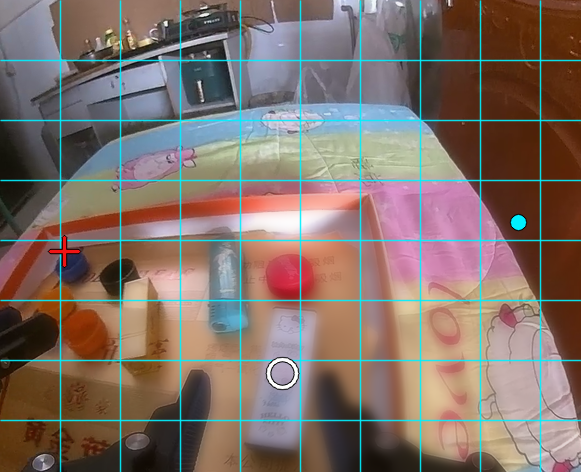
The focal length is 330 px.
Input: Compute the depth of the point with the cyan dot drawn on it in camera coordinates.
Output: Approx. 0.535 meters
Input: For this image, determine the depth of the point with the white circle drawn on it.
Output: Approx. 0.147 meters
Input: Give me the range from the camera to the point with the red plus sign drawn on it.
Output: Approx. 0.271 meters
